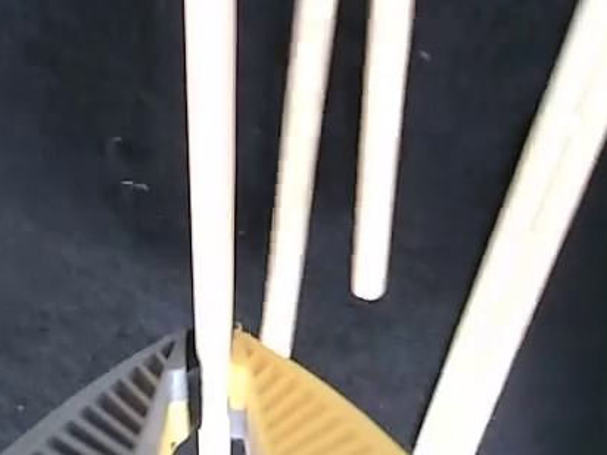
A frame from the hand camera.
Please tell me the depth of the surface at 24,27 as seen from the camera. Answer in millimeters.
Looks like 109 millimeters.
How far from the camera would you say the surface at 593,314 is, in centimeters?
Roughly 15.2 centimeters from the viewpoint.
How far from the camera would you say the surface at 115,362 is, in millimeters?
Around 141 millimeters.
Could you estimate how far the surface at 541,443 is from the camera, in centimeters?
16.8 centimeters or so.
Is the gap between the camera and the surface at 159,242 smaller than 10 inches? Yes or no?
Yes.
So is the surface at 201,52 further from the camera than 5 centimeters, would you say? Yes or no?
Yes.
